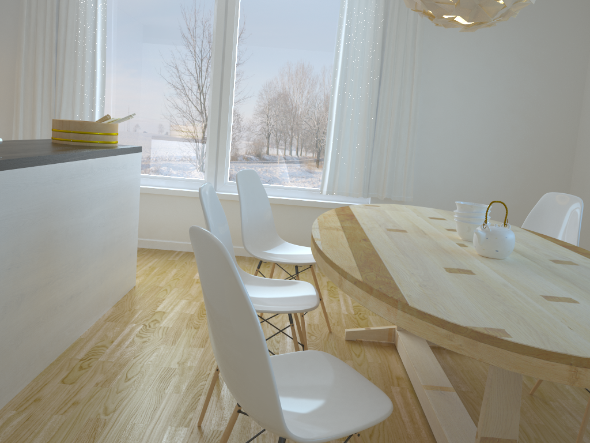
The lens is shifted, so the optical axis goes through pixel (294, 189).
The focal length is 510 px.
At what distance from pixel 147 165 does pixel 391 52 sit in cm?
232

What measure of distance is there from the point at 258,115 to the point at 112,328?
230 cm

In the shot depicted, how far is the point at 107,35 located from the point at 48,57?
20.3 inches

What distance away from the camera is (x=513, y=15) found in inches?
78.7

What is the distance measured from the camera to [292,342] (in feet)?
9.05

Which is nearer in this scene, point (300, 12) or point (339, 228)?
point (339, 228)

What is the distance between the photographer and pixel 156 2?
4360mm

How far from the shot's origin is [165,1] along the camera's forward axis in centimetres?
436

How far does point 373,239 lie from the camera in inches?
81.2

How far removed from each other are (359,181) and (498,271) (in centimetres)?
262

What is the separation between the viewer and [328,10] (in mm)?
4345

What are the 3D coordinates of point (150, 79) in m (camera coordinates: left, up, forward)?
(1.26, 0.96, 4.43)

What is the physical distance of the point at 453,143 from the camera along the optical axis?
14.3 feet

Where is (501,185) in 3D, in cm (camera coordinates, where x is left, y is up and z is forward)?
(-178, 3, 440)

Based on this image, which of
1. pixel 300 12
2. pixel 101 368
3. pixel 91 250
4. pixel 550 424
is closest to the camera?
pixel 550 424

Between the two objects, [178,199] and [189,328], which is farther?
[178,199]

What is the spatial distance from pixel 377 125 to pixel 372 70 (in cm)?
45

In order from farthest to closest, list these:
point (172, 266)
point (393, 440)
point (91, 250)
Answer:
1. point (172, 266)
2. point (91, 250)
3. point (393, 440)

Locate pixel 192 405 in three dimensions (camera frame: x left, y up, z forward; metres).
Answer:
(0.41, -0.88, 2.06)

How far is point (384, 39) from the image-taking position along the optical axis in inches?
167

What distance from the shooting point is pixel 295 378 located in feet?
4.66

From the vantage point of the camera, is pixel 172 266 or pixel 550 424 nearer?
pixel 550 424

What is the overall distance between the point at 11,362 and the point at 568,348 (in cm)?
194
